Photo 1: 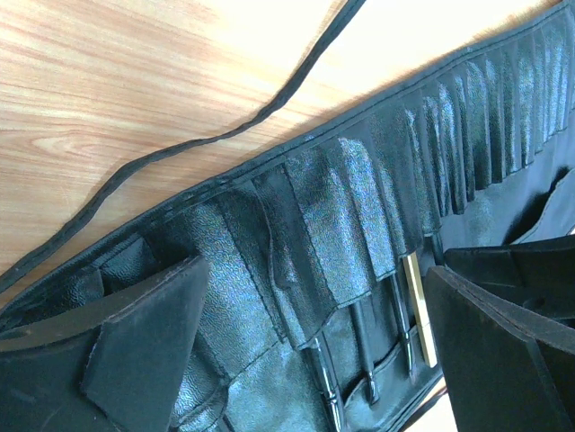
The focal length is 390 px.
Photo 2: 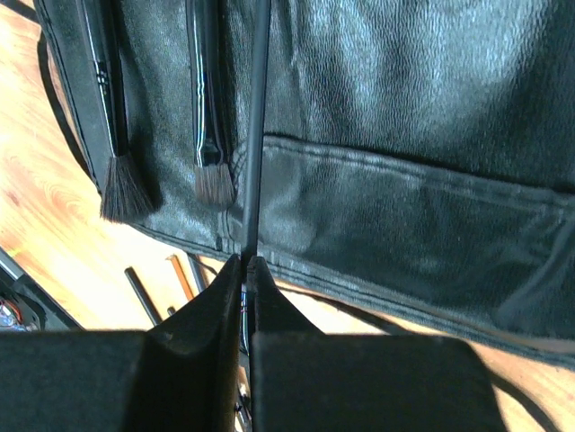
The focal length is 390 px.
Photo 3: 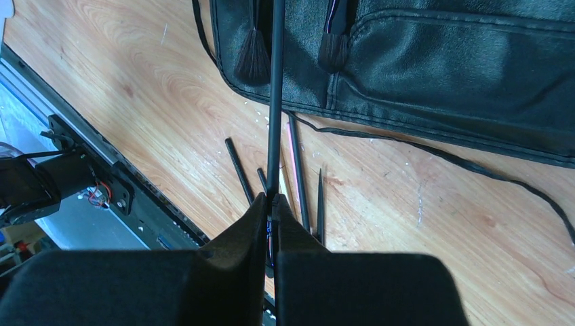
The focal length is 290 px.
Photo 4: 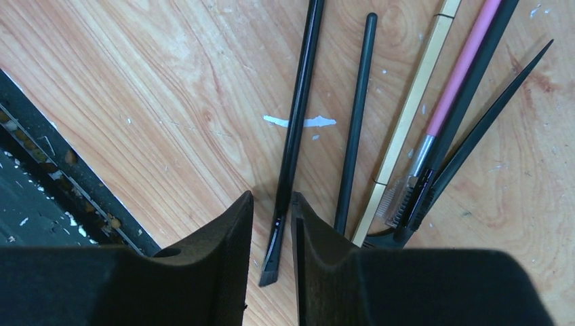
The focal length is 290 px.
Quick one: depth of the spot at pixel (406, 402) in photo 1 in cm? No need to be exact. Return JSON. {"answer_cm": 27}
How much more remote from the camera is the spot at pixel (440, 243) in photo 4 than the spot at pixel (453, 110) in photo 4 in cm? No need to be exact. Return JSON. {"answer_cm": 3}
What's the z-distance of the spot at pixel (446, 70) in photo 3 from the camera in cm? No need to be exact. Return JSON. {"answer_cm": 16}
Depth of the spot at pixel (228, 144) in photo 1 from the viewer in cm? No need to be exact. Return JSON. {"answer_cm": 15}
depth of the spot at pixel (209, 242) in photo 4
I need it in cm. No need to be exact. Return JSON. {"answer_cm": 8}
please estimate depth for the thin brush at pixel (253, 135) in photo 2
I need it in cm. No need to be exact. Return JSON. {"answer_cm": 14}
